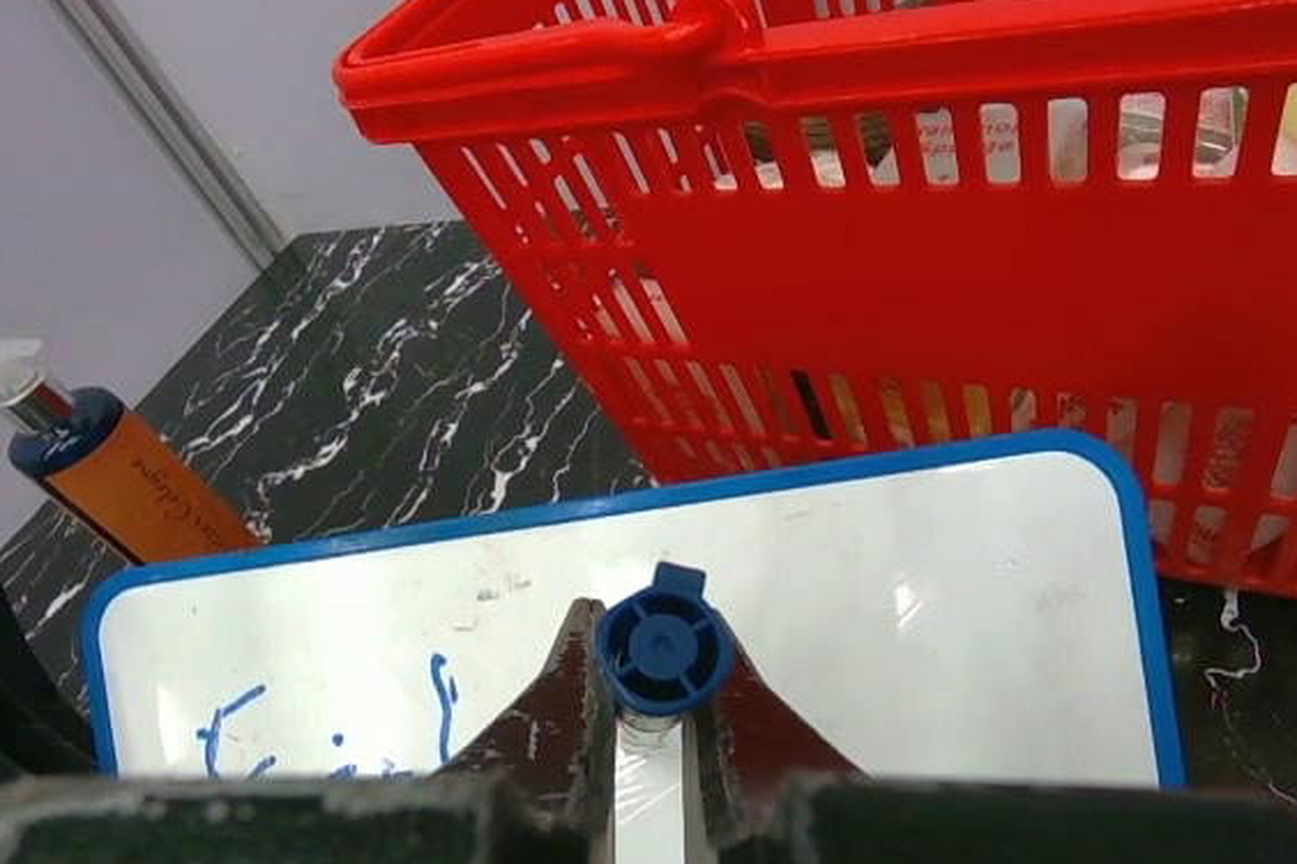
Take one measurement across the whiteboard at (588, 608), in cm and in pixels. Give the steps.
True size ~ 29.8 cm
Edges: (90, 608), (1157, 608)
Size in pixels = 1157 - 90 = 1067 px
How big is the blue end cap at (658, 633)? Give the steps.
True size ~ 1.4 cm
Edges: (641, 590), (690, 710)
Size in pixels = sqrt((690 - 641)**2 + (710 - 590)**2) = 130 px
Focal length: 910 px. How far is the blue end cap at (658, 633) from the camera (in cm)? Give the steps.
Depth = focal length * true size / size in pixels = 910 * 1.4 / 130 = 9.8 cm
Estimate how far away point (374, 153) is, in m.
0.726
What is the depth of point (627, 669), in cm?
9.9
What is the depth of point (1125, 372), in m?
0.262
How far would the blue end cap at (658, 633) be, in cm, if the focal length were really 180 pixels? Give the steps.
Depth = focal length * true size / size in pixels = 180 * 1.4 / 130 = 1.9 cm
